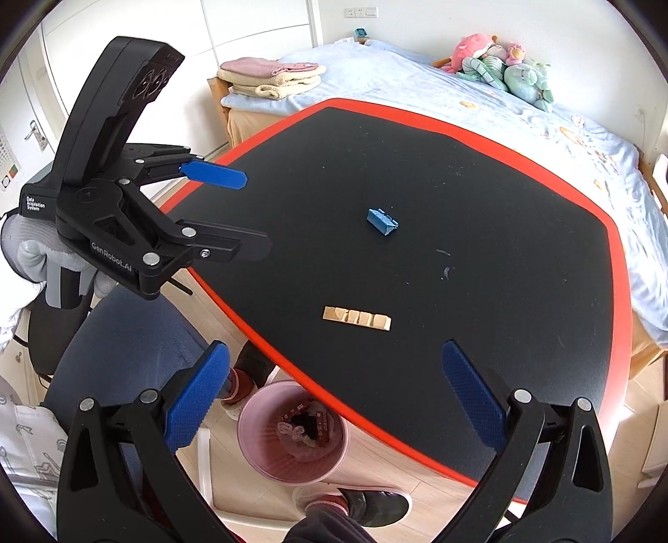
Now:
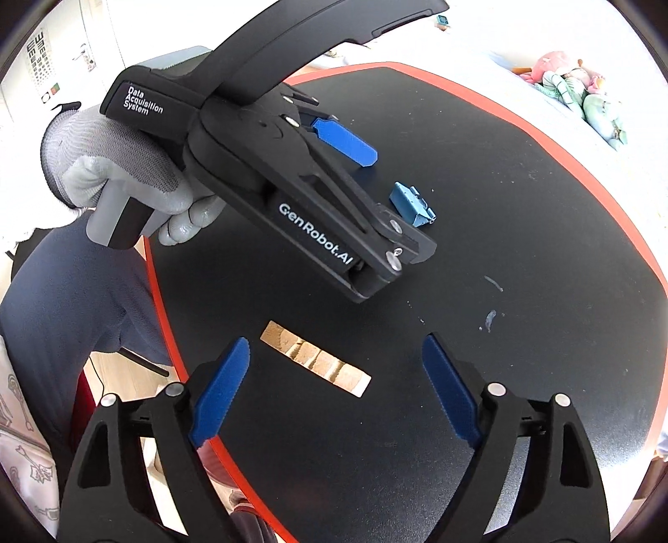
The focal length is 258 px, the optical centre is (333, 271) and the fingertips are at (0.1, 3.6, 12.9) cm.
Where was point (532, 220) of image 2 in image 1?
[462, 206]
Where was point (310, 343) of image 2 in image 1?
[353, 310]
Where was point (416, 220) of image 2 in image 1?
[387, 229]
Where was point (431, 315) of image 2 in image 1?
[411, 278]
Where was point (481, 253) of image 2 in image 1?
[431, 237]
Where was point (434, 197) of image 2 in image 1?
[394, 211]
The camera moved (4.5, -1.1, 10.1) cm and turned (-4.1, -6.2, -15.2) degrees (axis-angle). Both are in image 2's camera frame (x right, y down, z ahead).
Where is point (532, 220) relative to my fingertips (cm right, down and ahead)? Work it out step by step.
Match in image 1: (462, 206)
Lens distortion: too large to triangulate
Depth ≈ 16.7 cm
Right of the camera ≈ 16.8 cm
Down from the camera ≈ -4.2 cm
Offset = (right, down, depth) - fingertips = (16.8, -4.2, 16.7) - (0.1, 3.6, 12.9) = (16.7, -7.8, 3.8) cm
Between the fingers? no
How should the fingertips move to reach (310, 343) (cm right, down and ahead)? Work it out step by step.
Match in image 1: (353, 310)
Lens distortion: small
With the camera's turn undone = (353, 310) rotated by (4.1, 6.2, 15.2) degrees = (372, 299)
Parallax in x = 372 - 310 = 62 px
Pixels from centre = 372 - 333 = 39 px
Depth = (focal length * move right - pixels from centre * move ahead) / parallax = (258 * 4.5 - 39 * 10.1) / 62 = (1161 - 393.9) / 62 = 767.1 / 62 = 12.4 cm
Right of the camera ≈ -1.2 cm
Down from the camera ≈ 3.6 cm
Offset = (right, down, depth) - fingertips = (-1.2, 3.6, 12.4) - (0.1, 3.6, 12.9) = (-1.3, 0.0, -0.5) cm
Between the fingers? yes
